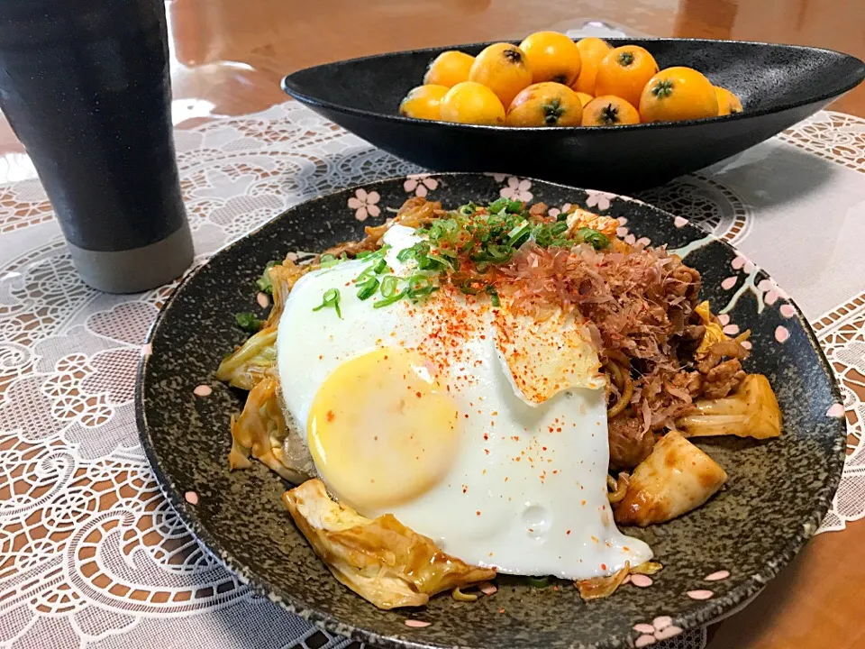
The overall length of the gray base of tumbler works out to 2in.
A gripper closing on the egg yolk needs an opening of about 2in.
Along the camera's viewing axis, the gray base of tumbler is 16in out.
